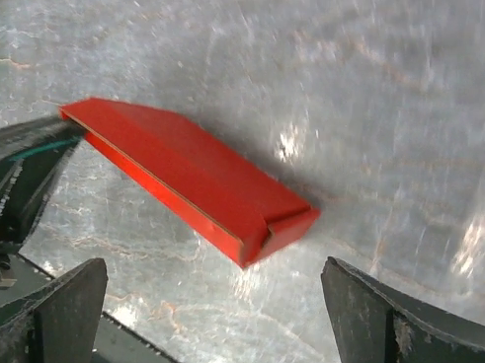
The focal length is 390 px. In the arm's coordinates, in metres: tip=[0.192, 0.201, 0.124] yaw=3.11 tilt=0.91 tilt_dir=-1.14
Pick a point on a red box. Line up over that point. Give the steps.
Red box: pixel (236, 205)
Spot straight below the gripper: (246, 255)
Error right in the picture ≈ -0.007 m
Error up in the picture ≈ 0.022 m
Picture right, in the arm's axes = (cos(yaw), sin(yaw)) = (cos(3.11), sin(3.11)) = (-1.000, 0.032)
Picture up, in the arm's axes = (-sin(yaw), cos(yaw)) = (-0.032, -1.000)
Move = error right × picture right + error up × picture up = -0.007 × (-1.000, 0.032) + 0.022 × (-0.032, -1.000) = (0.006, -0.022) m
Goal = tip + move = (0.192, 0.201) + (0.006, -0.022) = (0.198, 0.179) m
Length of the move = √(0.006² + (-0.022)²) = 0.023 m
Lined up to begin with (within 0.02 m)? 0.023 ≥ 0.02, so no
